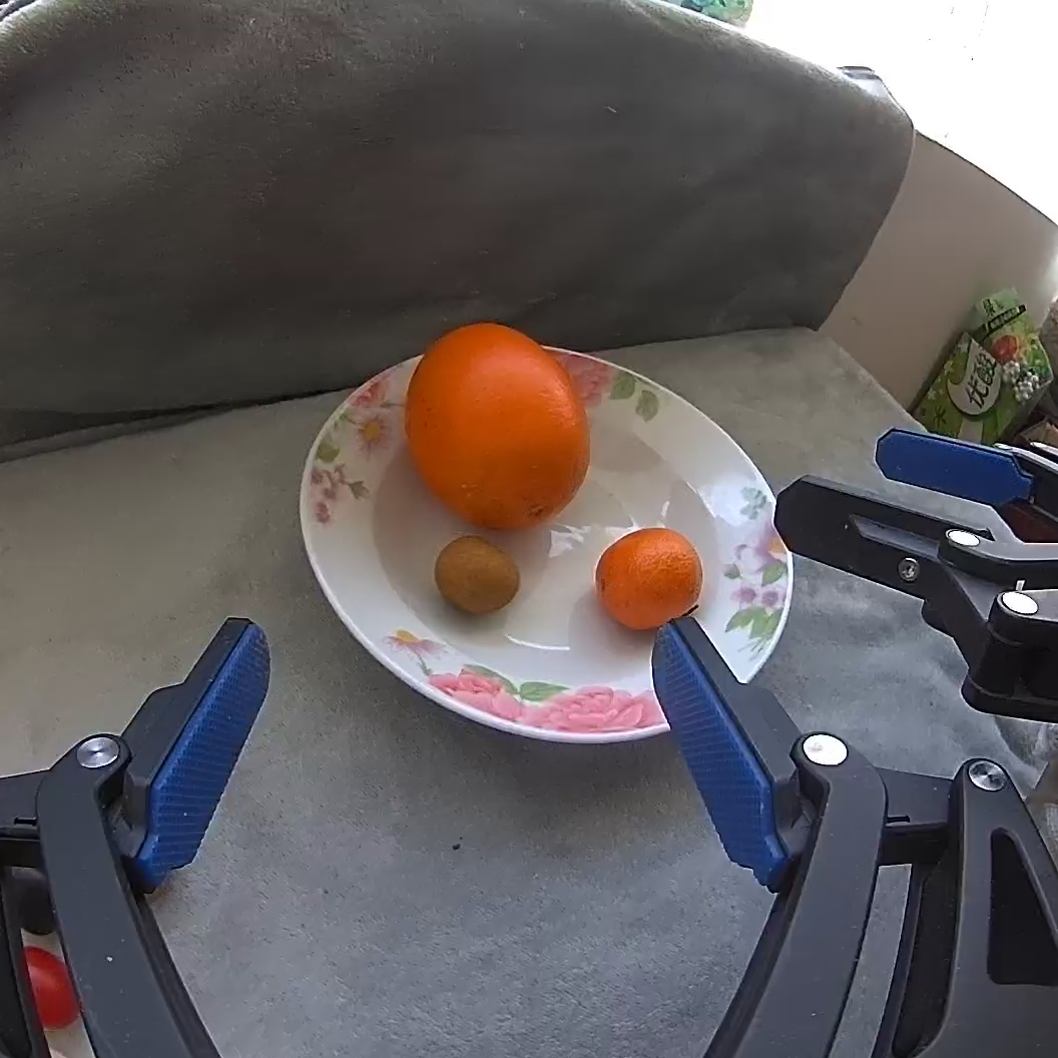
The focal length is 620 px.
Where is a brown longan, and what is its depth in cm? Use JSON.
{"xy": [476, 574], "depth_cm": 19.0}
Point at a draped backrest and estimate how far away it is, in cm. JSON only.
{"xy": [274, 198], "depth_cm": 19.9}
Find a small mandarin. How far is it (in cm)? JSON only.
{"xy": [649, 579], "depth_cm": 18.9}
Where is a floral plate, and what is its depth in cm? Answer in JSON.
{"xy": [534, 714], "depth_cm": 15.8}
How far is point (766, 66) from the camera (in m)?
0.24
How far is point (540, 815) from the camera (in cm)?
16.2
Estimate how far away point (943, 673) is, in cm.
20.1
